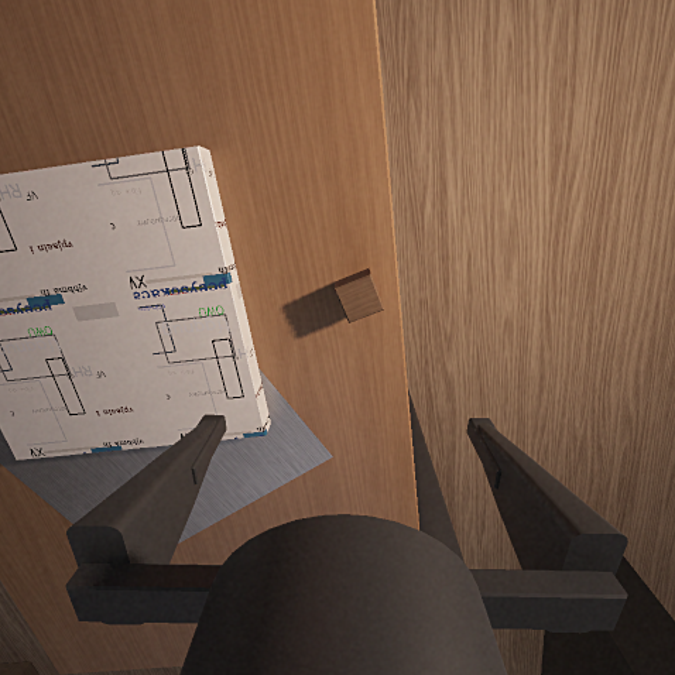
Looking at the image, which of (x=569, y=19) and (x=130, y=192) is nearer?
(x=130, y=192)

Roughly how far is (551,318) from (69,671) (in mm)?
1227

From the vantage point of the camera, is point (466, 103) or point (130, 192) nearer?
point (130, 192)

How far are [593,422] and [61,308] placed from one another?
4.464 feet

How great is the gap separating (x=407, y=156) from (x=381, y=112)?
66.5 cm

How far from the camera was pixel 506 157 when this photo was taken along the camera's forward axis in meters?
0.839

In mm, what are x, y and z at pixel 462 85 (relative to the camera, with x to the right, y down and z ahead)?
(298, -597, 788)

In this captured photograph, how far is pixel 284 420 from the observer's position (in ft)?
1.193

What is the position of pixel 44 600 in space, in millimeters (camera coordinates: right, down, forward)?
(-383, 345, 476)

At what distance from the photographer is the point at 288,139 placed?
0.888ft

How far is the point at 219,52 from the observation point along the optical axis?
25.2cm

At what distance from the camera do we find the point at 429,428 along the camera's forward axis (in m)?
1.128

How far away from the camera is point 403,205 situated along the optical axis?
34.98 inches

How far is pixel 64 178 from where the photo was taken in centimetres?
26.6

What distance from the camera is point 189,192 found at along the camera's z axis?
0.872 ft

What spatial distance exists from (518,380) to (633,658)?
2.514 ft
